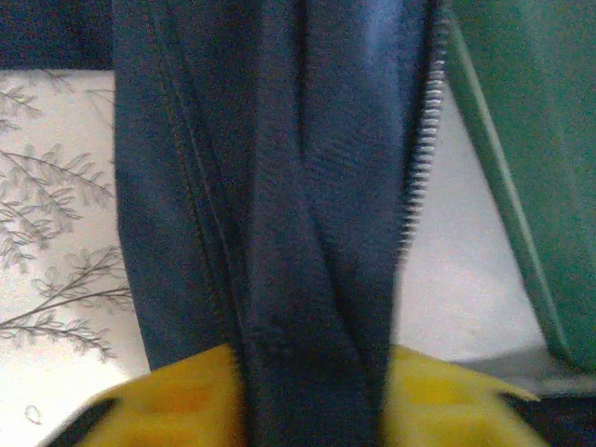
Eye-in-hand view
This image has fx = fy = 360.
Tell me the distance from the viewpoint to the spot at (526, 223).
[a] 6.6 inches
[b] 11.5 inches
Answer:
a
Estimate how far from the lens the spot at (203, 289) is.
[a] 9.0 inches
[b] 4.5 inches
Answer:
b
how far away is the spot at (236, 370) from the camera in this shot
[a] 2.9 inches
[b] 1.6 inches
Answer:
a
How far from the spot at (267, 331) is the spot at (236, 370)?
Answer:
0.5 inches.
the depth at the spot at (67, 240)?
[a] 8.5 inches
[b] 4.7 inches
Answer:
b
